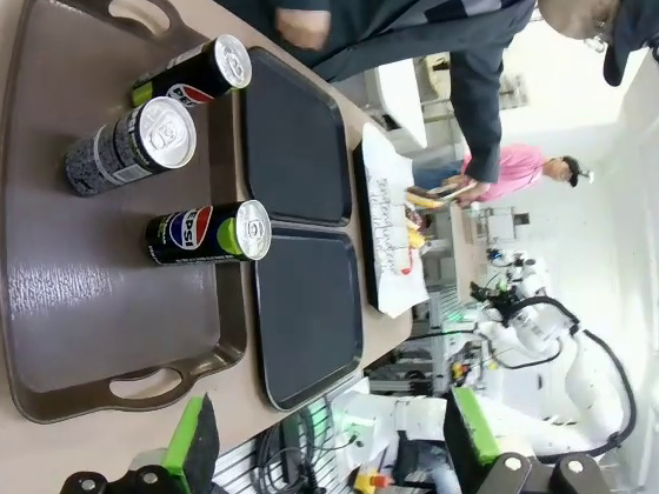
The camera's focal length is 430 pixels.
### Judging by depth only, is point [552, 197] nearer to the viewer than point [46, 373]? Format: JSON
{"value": false}

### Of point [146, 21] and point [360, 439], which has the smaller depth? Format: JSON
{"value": "point [146, 21]"}

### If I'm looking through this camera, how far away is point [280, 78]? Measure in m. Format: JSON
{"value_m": 0.672}

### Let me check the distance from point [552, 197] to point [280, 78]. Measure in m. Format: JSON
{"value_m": 4.701}

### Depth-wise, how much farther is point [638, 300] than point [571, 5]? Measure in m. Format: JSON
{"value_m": 3.053}

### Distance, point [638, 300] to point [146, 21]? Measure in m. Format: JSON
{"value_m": 4.724}

